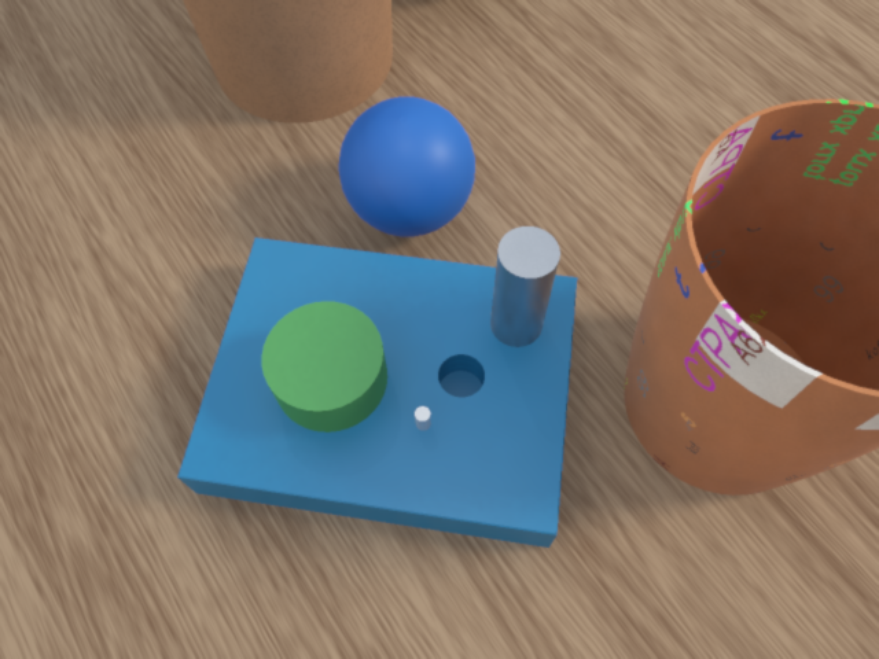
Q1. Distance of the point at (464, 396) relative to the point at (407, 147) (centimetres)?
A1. 9.7

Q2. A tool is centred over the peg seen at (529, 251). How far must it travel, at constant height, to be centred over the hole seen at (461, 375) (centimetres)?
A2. 3.0

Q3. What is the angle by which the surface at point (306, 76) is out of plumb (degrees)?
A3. 3

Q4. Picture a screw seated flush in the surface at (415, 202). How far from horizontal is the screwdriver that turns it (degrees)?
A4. 22

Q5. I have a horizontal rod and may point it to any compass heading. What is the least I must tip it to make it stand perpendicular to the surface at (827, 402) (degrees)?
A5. 1

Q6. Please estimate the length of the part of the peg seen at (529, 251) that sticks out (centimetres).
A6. 4.9

